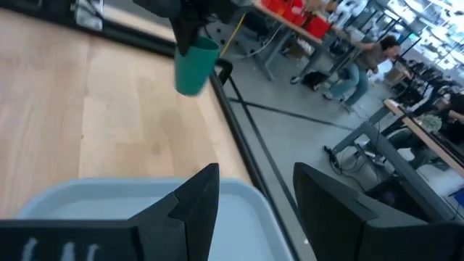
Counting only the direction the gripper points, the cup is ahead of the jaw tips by 13 inches.
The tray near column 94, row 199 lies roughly 11 inches from the fingertips.
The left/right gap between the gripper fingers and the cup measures 3 inches to the left.
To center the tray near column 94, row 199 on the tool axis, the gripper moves 8 inches to the left and 5 inches down.
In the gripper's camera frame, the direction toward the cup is up.
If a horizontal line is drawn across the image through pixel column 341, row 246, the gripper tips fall above it.
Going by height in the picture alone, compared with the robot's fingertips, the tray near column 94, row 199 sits lower.
